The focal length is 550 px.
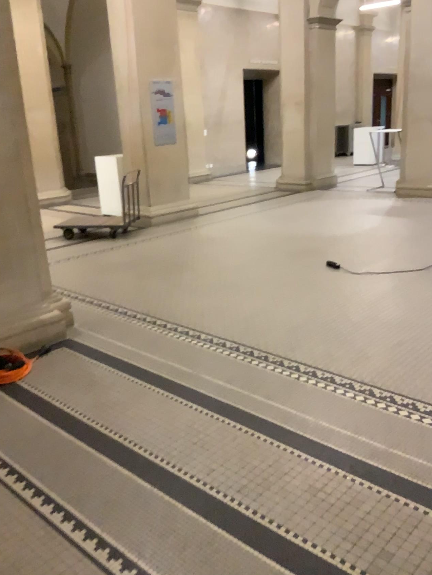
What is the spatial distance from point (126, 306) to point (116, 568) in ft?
9.29

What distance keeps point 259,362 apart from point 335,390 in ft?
1.91

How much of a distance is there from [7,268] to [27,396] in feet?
3.32

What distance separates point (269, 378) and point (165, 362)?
723 mm

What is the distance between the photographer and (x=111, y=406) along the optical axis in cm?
309

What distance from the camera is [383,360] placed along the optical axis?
3451 mm

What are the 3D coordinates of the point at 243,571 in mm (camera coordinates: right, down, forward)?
(98, 988, 1925)

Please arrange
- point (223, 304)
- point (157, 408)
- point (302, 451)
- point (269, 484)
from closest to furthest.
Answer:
point (269, 484) < point (302, 451) < point (157, 408) < point (223, 304)

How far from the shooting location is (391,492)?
7.46ft

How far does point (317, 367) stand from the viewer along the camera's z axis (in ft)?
11.2

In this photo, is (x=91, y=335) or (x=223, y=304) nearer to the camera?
(x=91, y=335)

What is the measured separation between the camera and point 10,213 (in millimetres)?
3772

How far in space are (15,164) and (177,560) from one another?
2.83 meters

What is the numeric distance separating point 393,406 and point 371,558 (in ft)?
3.63

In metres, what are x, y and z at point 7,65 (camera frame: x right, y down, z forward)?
(-1.37, -1.46, 3.57)

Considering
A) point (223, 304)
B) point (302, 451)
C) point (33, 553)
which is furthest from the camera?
point (223, 304)

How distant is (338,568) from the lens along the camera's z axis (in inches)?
75.2

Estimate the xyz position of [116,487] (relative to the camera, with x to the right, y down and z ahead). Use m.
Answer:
(-0.43, 0.87, 2.40)

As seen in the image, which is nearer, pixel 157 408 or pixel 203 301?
pixel 157 408

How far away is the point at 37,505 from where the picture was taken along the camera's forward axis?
233 cm

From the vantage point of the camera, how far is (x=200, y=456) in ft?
8.46

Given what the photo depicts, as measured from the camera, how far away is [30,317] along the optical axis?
3.93 meters

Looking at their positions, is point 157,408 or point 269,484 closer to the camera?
point 269,484
